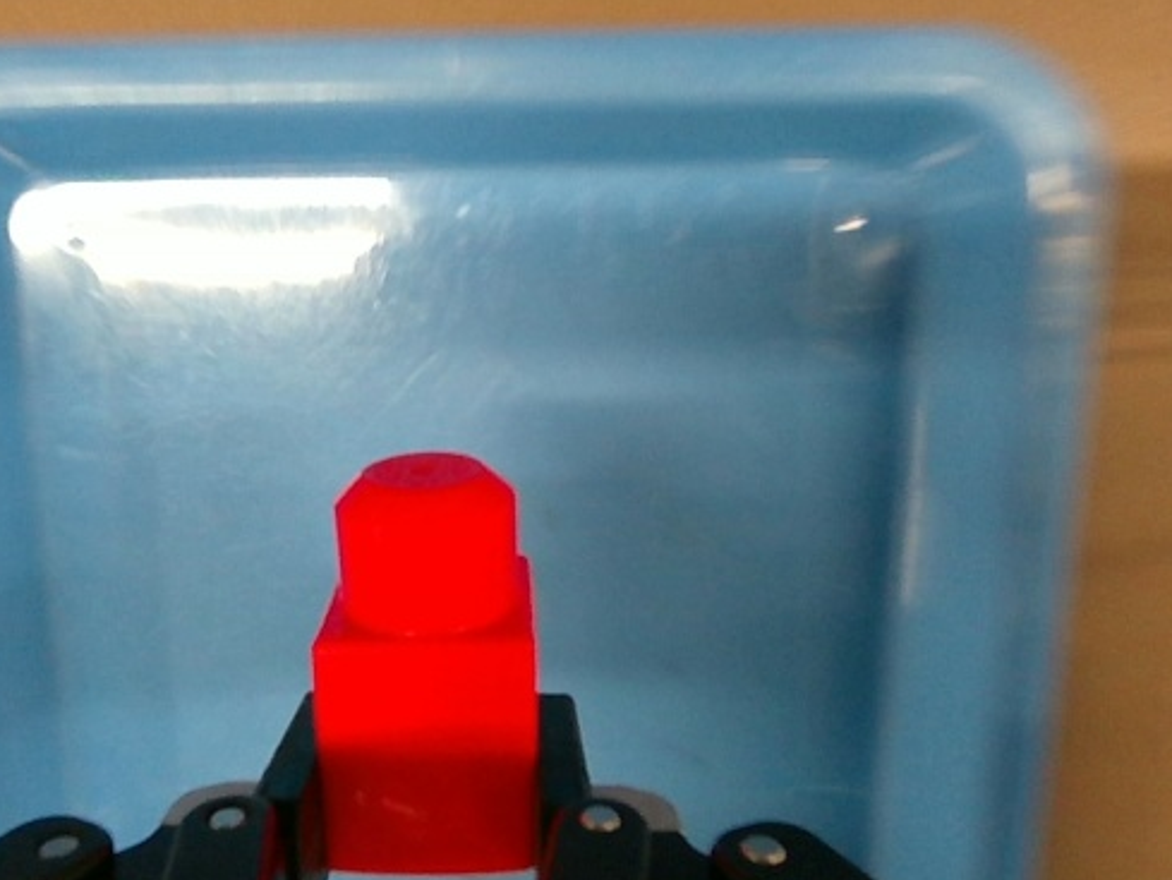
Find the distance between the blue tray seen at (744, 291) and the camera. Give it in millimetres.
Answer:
approximately 224 mm
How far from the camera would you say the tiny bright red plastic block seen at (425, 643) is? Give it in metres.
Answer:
approximately 0.127 m
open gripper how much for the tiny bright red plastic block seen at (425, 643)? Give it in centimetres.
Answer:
approximately 3.0 cm
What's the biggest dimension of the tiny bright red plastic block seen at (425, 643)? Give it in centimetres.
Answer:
approximately 5.9 cm
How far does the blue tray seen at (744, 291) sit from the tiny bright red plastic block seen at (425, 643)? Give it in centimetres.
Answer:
approximately 13.5 cm
